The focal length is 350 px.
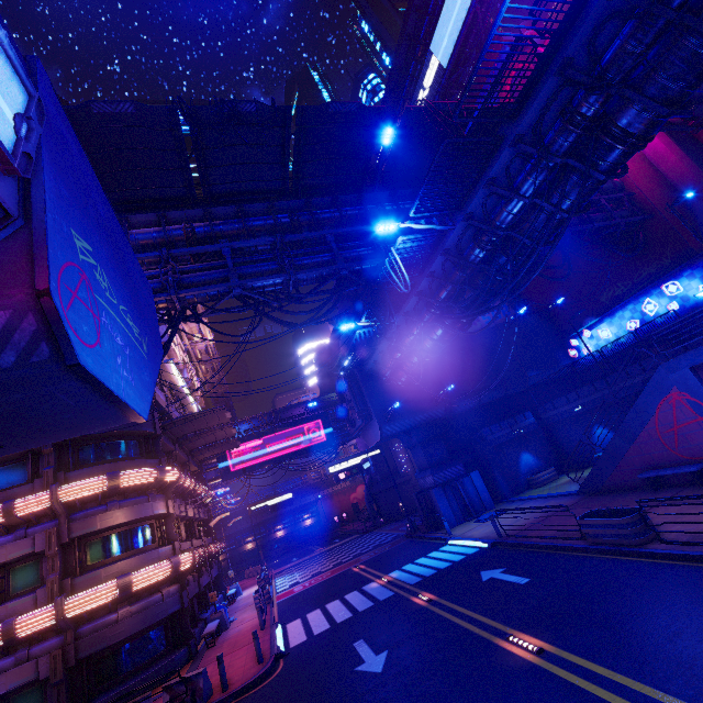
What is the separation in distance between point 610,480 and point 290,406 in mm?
30794

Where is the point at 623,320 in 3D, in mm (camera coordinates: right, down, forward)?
(21233, -2445, 27453)

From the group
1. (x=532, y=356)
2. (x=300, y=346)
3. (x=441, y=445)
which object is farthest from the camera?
(x=300, y=346)

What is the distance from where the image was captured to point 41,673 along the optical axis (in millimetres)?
13914

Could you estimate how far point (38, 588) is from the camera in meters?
15.5

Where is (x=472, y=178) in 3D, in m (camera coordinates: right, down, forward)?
(4.31, -6.14, 12.47)

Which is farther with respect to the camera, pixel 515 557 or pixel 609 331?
pixel 609 331

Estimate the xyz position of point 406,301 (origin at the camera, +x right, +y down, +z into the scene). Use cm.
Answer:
(295, -266, 1869)

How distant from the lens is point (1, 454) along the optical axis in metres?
6.79

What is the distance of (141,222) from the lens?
16.1m

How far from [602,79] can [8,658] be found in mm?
28663

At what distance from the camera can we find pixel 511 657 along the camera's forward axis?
820cm

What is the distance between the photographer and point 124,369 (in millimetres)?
7066

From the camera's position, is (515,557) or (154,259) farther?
(154,259)

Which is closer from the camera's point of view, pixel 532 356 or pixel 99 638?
pixel 99 638

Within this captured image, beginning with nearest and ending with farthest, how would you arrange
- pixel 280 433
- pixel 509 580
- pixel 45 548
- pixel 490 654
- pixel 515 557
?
pixel 490 654 < pixel 509 580 < pixel 515 557 < pixel 45 548 < pixel 280 433

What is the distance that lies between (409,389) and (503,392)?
986 cm

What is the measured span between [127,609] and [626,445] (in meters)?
24.1

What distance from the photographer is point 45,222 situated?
5.05 m

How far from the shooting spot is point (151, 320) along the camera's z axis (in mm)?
11188

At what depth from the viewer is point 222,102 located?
43.7ft

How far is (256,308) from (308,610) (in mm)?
16122

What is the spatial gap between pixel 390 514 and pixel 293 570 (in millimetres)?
13037
